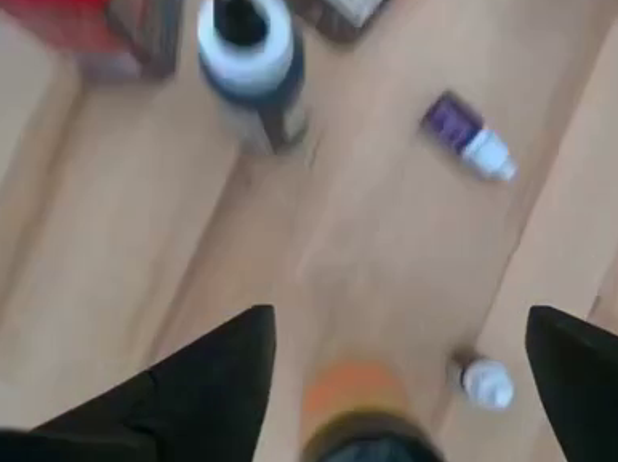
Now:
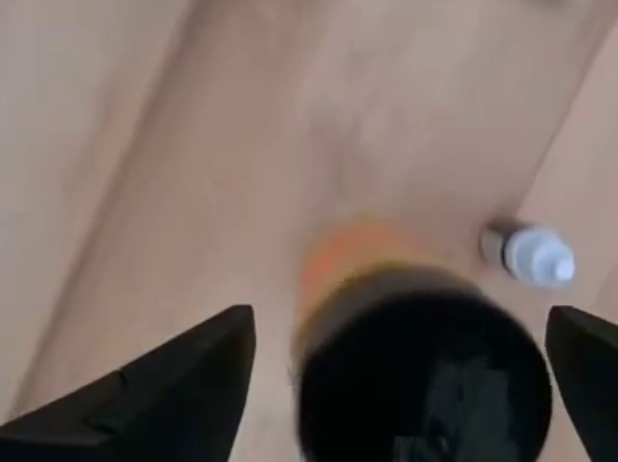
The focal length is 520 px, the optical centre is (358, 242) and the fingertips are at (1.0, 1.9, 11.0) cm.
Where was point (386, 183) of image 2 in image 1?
[371, 322]
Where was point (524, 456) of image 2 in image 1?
out of view
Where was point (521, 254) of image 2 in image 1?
[473, 383]
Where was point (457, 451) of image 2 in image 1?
out of view
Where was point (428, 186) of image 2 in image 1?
[403, 325]
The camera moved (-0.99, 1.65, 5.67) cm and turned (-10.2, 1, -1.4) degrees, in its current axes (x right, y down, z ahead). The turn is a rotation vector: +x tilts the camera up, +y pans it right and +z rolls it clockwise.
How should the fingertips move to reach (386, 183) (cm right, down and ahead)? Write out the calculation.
Same point in image 1: (371, 322)
Lens distortion: small
With the camera's turn undone = (371, 322) rotated by (10.2, -1, 1.4) degrees = (361, 229)
Parallax in y = 229 - 183 = 46 px
Pixels from centre = 229 - 242 = -13 px
Depth = (focal length * move down - pixels from centre * move ahead) / parallax = (520 * 1.65 - (-13) * 5.67) / 46 = (858 - (-73.71)) / 46 = 931.71 / 46 = 20.3 cm
Right of the camera = (x - centre x) * depth / focal length = (386 - 358) * 20.3 / 520 = 1.1 cm
Down from the camera = (y - centre y) * depth / focal length = (183 - 242) * 20.3 / 520 = -2.3 cm
From the fingertips = (right, down, depth) - fingertips = (1.1, -2.3, 20.3) - (1.0, 1.9, 11.0) = (0.1, -4.2, 9.3) cm
Would the fingertips close on that exact spot? no
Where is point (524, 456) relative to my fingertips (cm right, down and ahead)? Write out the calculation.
Same point in image 1: out of view, so can't triangulate
Depth by eye ~ 9.2 cm
Right of the camera = (x - centre x) * depth / focal length = (524 - 358) * 9.2 / 520 = 2.9 cm
Down from the camera = (y - centre y) * depth / focal length = (456 - 242) * 9.2 / 520 = 3.8 cm
From the fingertips = (right, down, depth) - fingertips = (2.9, 3.8, 9.2) - (1.0, 1.9, 11.0) = (1.9, 1.9, -1.8) cm
Would the fingertips close on that exact spot? maybe
